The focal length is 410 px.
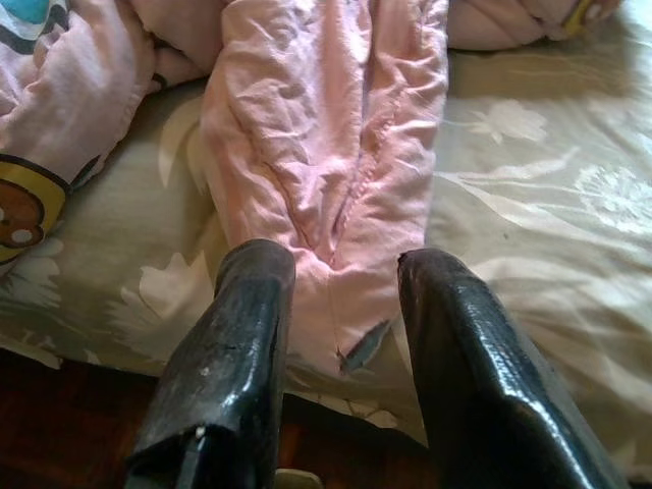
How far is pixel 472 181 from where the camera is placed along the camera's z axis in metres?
0.270

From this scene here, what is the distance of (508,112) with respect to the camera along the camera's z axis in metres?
0.304

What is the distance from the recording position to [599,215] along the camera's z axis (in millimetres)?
262

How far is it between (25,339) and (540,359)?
45.5 centimetres

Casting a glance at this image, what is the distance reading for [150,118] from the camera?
0.267 m

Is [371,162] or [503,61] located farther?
[503,61]

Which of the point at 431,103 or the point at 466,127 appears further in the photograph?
the point at 466,127

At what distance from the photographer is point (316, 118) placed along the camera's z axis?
0.233 m

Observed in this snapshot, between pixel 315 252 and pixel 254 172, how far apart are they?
0.054 metres

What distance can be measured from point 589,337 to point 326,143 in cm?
18.9

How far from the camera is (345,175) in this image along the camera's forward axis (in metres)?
0.229

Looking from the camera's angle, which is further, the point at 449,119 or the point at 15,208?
the point at 449,119

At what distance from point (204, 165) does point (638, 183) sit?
11.45 inches

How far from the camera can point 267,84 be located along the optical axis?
0.223m

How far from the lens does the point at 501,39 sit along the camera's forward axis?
32.6cm

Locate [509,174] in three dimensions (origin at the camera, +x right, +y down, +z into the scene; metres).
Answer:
(0.128, -0.045, 0.275)

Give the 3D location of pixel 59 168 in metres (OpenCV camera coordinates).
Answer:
(-0.148, -0.041, 0.229)
